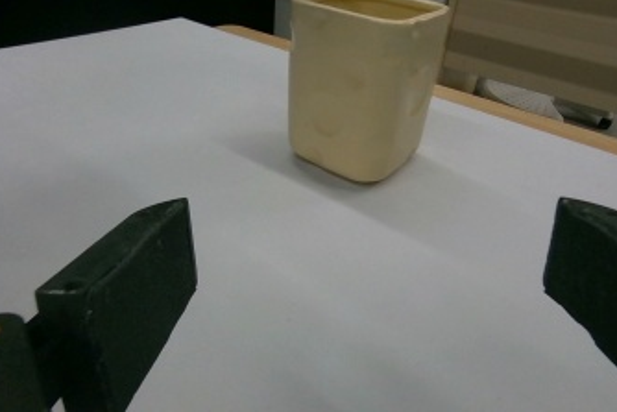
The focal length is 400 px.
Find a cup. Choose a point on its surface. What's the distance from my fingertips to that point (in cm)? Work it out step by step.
Where the fingertips would meet: pixel (367, 213), depth ≈ 11.2 cm
Cup: pixel (370, 32), depth ≈ 21.3 cm
Forward = object depth − fingertip depth = 21.3 − 11.2 = 10.1 cm
Right of the fingertips ≈ 1.0 cm
Down from the fingertips ≈ -9.0 cm
Distance = √(forward² + right² + down²) = √(10.1² + 1.0² + (-9.0)²) = 13.6 cm
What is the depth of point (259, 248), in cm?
22.1
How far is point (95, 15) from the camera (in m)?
1.019
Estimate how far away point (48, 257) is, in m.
0.203
